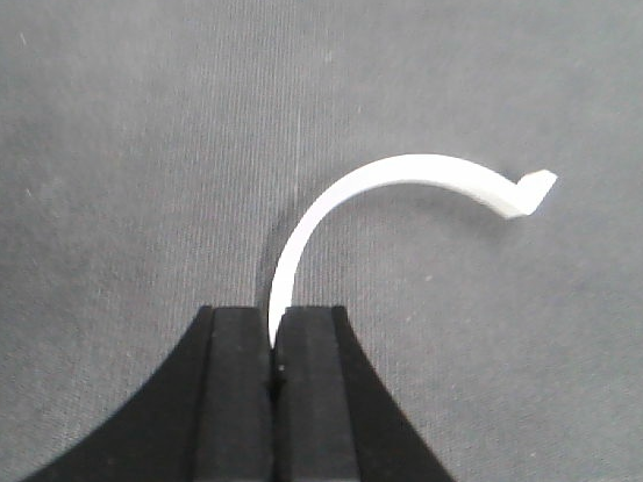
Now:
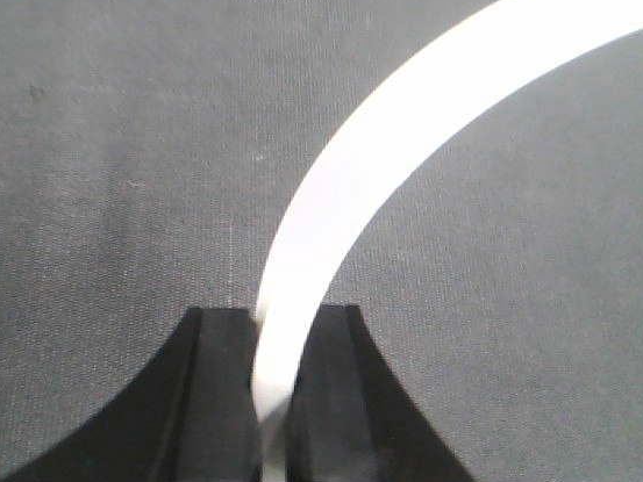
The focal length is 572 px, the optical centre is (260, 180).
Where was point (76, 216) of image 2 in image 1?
[150, 99]
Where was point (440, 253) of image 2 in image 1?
[502, 161]
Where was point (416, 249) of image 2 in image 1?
[479, 155]
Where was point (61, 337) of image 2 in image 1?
[137, 209]
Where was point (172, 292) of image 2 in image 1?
[242, 177]
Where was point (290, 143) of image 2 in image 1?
[359, 44]
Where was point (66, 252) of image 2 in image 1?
[142, 132]
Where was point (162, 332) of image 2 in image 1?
[232, 213]
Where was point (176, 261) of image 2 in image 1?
[246, 149]
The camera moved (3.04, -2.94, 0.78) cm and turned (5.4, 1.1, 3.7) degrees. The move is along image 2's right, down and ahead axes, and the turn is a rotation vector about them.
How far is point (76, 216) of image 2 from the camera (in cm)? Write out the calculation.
Match in image 1: (150, 99)
Lens distortion: small
With the camera's turn undone = (150, 99) rotated by (-5.4, -1.1, -3.7) degrees = (136, 161)
Disparity in x = 136 - 76 = 60 px
Pixels from centre = 136 - 260 = -124 px
Depth = (focal length * move right - pixels from centre * move ahead) / disparity = (572 * 3.04 - (-124) * 0.78) / 60 = (1738.88 - (-96.72)) / 60 = 1835.6 / 60 = 30.6 cm
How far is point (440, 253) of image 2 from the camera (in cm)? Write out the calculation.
Match in image 1: (502, 161)
Lens distortion: small
With the camera's turn undone = (502, 161) rotated by (-5.4, -1.1, -3.7) degrees = (489, 200)
Disparity in y = 200 - 253 = -53 px
Pixels from centre = 200 - 180 = 20 px
Depth = (focal length * move down - pixels from centre * move ahead) / disparity = (572 * (-2.94) - 20 * 0.78) / (-53) = (-1681.68 - 15.6) / (-53) = -1697.28 / (-53) = 32.0 cm
